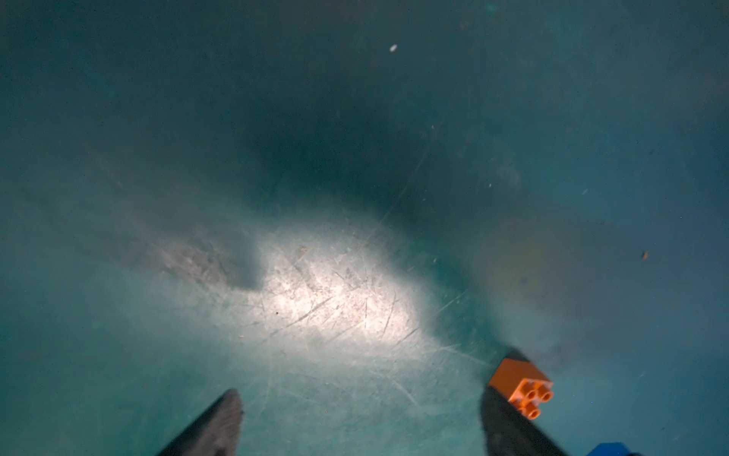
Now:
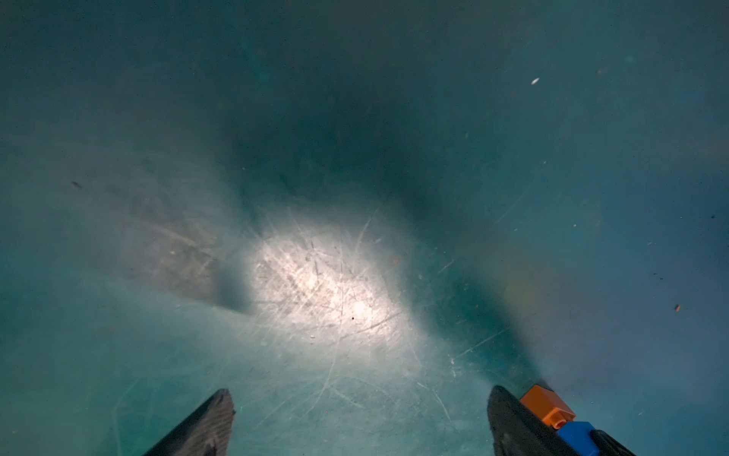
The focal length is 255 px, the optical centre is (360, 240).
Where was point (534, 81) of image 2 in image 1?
[393, 48]
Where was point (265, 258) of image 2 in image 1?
[167, 265]
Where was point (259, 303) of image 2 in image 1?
[174, 310]
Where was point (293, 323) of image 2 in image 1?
[216, 325]
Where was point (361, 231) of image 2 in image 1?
[257, 225]
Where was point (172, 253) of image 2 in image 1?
[74, 273]
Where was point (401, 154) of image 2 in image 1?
[275, 143]
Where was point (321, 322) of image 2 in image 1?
[245, 320]
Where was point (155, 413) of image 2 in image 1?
[104, 431]
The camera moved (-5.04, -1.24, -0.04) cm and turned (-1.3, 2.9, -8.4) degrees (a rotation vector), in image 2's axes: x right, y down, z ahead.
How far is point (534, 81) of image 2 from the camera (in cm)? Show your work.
Same point in image 1: (393, 48)
Lens distortion: small, but non-square pixels can throw off triangulation
Estimated depth ≈ 10.1 cm
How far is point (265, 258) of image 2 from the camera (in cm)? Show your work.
Same point in image 1: (167, 265)
Lens distortion: small
With the camera's turn undone = (167, 265) rotated by (1.3, -2.9, 8.4) degrees = (145, 230)
Shift in x = 145 - 265 = -120 px
Pixels from centre = 145 - 360 = -215 px
Depth = (focal length × move right - pixels from centre × move ahead) / shift = (255 × (-5.04) - (-215) × (-0.04)) / (-120) = (-1285.2 - 8.6) / (-120) = -1293.8 / (-120) = 10.8 cm
